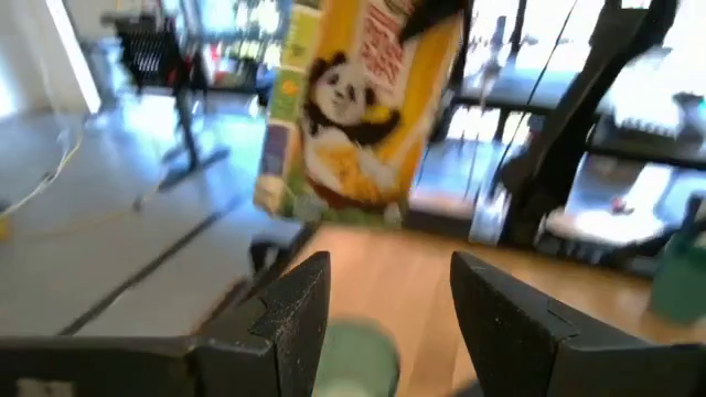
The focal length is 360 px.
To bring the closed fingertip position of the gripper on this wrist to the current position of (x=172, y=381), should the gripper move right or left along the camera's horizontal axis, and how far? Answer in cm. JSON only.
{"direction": "left", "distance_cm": 2.9}

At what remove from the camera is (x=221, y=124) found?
156.18 inches

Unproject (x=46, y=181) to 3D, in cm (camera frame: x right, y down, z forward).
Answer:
(-249.3, -16.5, 284.2)

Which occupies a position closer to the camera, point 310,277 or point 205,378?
point 205,378

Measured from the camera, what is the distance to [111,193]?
2634mm

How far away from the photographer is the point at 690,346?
0.038 m

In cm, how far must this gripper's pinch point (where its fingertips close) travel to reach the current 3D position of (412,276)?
49.0

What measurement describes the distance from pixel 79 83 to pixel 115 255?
2.906 metres

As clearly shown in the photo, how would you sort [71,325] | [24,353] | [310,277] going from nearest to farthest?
[24,353]
[310,277]
[71,325]

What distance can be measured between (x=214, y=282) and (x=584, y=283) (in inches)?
66.17

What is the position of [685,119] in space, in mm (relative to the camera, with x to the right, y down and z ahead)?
(868, -217, 931)

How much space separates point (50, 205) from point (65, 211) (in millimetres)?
188

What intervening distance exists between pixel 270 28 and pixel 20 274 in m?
2.857

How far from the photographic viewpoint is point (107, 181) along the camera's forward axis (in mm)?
2808

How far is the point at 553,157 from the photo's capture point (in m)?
0.535

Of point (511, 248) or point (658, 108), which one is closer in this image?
point (511, 248)

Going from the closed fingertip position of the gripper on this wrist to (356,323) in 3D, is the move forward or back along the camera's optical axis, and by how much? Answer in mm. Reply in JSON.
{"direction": "forward", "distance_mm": 196}

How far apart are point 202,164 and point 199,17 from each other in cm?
164.0

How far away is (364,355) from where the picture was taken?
0.307 metres

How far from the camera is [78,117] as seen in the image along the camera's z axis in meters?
4.024

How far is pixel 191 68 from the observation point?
2110mm

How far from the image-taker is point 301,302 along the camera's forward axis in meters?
0.072

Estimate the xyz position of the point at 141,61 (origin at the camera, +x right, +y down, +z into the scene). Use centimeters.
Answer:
(-127.2, -83.5, 209.5)

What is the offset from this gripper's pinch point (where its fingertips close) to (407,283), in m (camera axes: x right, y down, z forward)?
(0.071, 0.111, 0.457)

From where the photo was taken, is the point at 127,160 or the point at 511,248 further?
the point at 127,160

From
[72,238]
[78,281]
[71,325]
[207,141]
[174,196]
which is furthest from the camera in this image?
[207,141]

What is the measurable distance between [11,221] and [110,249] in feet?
2.916
